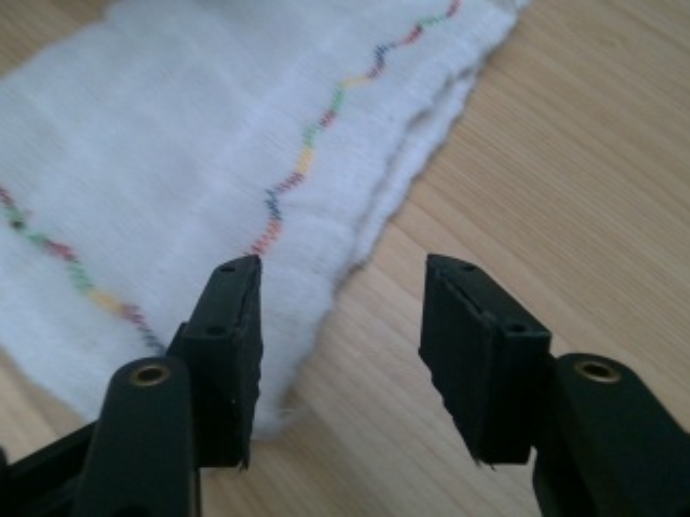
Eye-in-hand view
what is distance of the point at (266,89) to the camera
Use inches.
Around 7.7 in
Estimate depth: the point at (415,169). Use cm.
Around 19.3 cm
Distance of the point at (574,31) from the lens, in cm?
Around 26.6 cm
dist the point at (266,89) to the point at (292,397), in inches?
Around 5.0 in
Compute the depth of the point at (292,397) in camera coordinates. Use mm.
Around 141 mm
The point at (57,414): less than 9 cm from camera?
No
